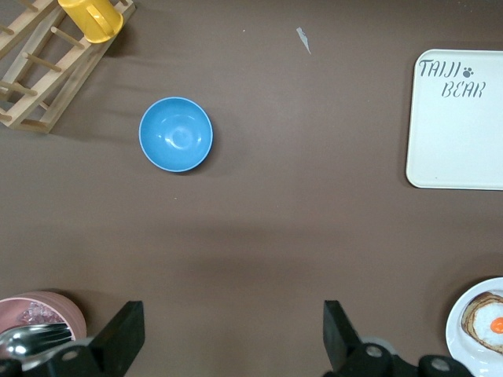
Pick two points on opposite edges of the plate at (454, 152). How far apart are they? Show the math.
Physical span ≈ 26.6 cm
Edge pixels: (454, 187), (458, 50)
Apparent span = √((458 - 454)² + (187 - 50)²) = 137 px
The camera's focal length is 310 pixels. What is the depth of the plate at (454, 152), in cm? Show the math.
Distance from the camera = focal length × physical span / apparent span = 310 × 26.6 / 137 = 60.2 cm
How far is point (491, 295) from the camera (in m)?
0.614
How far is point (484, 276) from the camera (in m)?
0.633
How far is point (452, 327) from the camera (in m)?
0.627
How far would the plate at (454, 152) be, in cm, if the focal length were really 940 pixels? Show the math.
Distance from the camera = focal length × physical span / apparent span = 940 × 26.6 / 137 = 182.5 cm
